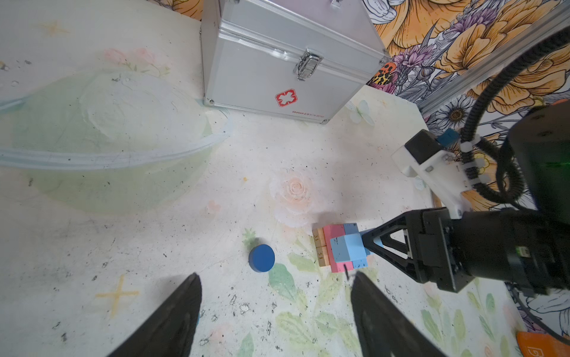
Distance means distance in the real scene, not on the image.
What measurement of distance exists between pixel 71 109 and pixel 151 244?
177 millimetres

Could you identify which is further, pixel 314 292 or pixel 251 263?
pixel 314 292

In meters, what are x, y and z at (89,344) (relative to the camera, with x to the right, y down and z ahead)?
(-0.159, 0.137, 0.169)

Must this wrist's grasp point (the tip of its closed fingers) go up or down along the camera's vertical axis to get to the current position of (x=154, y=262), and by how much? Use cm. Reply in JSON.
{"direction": "down", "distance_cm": 3.8}

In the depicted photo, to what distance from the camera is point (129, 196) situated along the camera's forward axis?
224mm

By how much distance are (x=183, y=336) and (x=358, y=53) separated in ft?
1.10

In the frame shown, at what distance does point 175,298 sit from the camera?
7.7cm

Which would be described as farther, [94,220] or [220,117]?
[220,117]

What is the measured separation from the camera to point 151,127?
26.5 centimetres

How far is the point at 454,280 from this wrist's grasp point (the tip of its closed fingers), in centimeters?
17.8

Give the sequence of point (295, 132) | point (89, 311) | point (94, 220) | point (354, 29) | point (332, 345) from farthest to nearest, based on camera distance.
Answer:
point (295, 132), point (354, 29), point (332, 345), point (94, 220), point (89, 311)

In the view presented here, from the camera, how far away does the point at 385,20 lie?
45.6 centimetres

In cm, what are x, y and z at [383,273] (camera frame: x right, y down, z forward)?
(18.0, 16.1, 34.0)

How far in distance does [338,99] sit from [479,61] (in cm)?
58.6

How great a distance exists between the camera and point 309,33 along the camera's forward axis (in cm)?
24.4

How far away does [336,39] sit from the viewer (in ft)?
0.85

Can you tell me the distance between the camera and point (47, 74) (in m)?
0.24

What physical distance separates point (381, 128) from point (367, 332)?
1.762 feet

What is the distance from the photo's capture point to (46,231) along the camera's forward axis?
0.18m

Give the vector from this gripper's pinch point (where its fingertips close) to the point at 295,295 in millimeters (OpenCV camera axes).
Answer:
(24, 99, 167)

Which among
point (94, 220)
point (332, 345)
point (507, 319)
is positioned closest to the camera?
point (94, 220)

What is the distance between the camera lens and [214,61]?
0.830 feet

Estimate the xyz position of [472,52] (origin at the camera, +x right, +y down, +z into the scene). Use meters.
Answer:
(0.560, -0.320, 0.574)

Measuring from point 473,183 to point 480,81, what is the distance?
2.222 feet

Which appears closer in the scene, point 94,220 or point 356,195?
point 94,220

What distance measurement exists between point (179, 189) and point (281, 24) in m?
0.22

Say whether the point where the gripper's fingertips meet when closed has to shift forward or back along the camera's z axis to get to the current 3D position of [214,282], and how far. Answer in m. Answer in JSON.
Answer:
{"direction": "forward", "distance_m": 0.133}
